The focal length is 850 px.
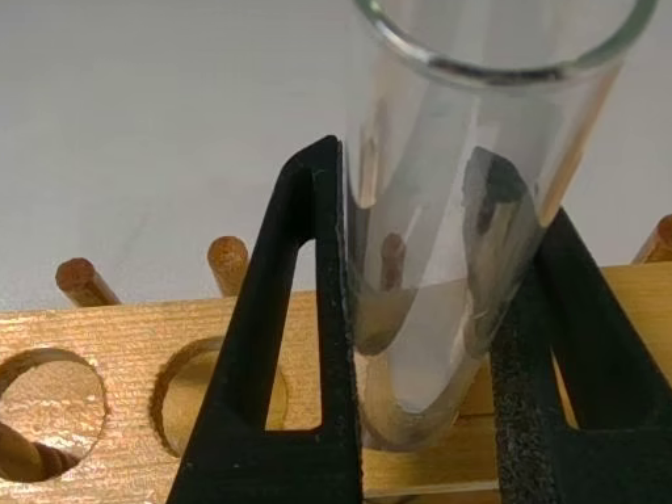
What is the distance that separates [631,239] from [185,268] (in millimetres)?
131

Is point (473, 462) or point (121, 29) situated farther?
point (121, 29)

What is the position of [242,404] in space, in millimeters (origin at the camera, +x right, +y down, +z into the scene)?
(-10, 15, 88)

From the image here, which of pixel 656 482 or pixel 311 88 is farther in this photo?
pixel 311 88

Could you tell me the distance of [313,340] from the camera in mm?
142

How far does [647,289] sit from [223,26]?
0.19 meters

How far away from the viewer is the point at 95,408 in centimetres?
15.3

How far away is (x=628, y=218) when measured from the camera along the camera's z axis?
25.0 cm

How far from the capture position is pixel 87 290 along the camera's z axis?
0.17 m

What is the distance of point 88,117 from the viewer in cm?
27.8

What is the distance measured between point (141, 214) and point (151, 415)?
5.03 inches

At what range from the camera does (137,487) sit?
13.7 centimetres

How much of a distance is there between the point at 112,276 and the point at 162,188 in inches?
1.26

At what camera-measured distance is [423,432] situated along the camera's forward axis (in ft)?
0.41

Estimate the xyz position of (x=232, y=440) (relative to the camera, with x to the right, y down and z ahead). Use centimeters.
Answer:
(-1.0, 1.8, 8.2)

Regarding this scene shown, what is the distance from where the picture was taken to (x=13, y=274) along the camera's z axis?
25.4 centimetres

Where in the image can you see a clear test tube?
[484, 75]

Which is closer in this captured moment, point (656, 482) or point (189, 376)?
point (656, 482)
